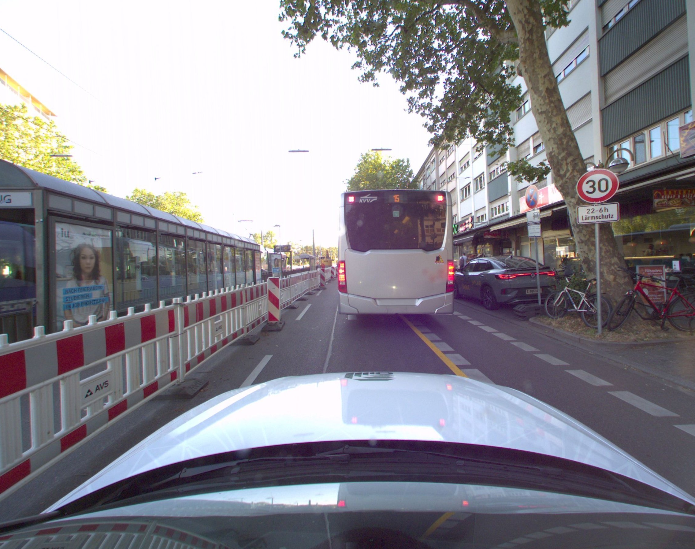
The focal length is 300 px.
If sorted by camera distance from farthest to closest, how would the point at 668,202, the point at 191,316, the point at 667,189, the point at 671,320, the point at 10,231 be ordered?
the point at 667,189
the point at 668,202
the point at 10,231
the point at 671,320
the point at 191,316

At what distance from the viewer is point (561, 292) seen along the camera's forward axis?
640cm

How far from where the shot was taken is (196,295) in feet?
13.7

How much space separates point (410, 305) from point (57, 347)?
19.7 feet

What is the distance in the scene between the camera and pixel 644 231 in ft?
50.5

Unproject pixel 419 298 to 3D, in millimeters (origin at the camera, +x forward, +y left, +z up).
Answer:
(6256, -1556, -510)

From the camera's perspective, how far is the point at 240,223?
2640 cm

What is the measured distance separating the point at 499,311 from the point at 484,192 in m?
18.0

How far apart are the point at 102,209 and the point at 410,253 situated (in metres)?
6.04

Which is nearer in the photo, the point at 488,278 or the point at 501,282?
the point at 501,282

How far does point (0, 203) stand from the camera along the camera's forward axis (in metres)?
4.71

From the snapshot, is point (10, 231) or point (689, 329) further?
point (10, 231)

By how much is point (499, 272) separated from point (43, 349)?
9598 mm

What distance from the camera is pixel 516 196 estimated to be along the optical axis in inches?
718

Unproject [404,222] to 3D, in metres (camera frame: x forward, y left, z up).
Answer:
(6.21, -1.24, 1.09)

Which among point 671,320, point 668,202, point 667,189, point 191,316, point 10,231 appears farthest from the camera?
point 667,189

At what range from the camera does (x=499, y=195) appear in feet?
66.1

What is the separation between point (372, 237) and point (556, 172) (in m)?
4.01

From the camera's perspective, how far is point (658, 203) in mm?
7772

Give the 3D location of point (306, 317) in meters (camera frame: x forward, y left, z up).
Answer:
(8.24, 1.10, -1.16)

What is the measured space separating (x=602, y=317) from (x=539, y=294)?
1816 millimetres

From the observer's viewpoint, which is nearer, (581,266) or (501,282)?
(581,266)

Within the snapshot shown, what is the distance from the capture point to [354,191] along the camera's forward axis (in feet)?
20.8
